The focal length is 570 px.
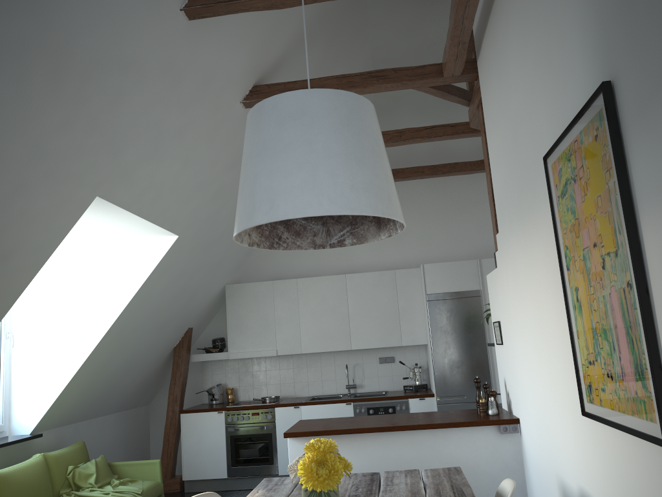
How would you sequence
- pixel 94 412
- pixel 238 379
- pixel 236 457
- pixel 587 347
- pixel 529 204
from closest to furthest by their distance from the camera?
pixel 587 347, pixel 529 204, pixel 94 412, pixel 236 457, pixel 238 379

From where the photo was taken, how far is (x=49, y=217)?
347 centimetres

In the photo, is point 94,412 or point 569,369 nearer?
point 569,369

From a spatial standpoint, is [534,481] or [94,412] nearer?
[534,481]

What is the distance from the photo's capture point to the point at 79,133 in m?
3.25

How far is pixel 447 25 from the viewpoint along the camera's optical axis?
608 centimetres

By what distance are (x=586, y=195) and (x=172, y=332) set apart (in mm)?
5290

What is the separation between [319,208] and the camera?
6.54ft

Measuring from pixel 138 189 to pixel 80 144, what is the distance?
2.71 ft

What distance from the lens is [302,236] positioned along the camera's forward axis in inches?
104

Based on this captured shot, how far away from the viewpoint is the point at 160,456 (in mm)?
7312

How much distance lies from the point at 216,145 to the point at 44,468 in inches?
116

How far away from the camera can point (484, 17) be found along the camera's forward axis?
3.92 metres

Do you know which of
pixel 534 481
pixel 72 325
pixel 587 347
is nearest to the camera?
pixel 587 347

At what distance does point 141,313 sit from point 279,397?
2220 millimetres

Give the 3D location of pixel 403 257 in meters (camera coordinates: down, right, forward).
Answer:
(0.12, 0.93, 7.37)

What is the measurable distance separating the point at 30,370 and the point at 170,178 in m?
2.28

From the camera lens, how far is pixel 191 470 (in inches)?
256

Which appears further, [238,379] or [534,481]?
[238,379]

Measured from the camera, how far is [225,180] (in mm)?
5286

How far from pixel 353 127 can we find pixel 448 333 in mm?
4637

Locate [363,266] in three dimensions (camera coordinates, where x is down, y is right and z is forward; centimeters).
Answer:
(23, 42, 741)

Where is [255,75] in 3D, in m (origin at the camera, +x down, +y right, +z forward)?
(-1.37, -0.60, 4.56)
